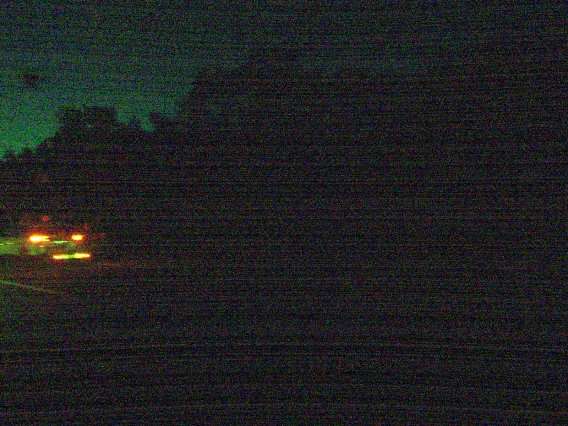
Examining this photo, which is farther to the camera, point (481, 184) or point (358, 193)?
point (358, 193)

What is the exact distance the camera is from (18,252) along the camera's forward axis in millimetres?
13029

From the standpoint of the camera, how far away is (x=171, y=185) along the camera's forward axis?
35747 mm

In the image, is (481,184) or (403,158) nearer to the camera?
(481,184)

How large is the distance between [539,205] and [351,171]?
11.8m

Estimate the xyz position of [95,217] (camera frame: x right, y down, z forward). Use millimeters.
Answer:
(-15890, 362, 29893)

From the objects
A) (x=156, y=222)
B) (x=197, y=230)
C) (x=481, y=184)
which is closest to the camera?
(x=481, y=184)

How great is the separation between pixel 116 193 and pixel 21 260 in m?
20.4

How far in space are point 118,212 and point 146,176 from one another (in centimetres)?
777

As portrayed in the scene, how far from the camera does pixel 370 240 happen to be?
1464 cm

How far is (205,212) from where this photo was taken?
23.4 meters

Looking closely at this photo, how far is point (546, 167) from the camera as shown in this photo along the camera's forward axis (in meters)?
16.3

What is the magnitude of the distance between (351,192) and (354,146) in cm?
1352

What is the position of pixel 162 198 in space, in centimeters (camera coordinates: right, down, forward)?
(-1200, -138, 3477)

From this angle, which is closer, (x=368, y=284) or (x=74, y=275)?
(x=368, y=284)

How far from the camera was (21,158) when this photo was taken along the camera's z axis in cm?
7227

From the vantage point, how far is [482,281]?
918 centimetres

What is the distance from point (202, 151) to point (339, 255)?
49204 mm

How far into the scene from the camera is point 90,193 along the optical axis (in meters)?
44.3

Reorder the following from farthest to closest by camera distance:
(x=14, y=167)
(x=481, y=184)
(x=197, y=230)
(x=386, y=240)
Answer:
(x=14, y=167) → (x=197, y=230) → (x=481, y=184) → (x=386, y=240)

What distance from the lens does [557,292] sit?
7.70 meters

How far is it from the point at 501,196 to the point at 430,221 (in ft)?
10.5

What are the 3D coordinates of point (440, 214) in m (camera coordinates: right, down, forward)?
(6.54, 0.05, 14.39)
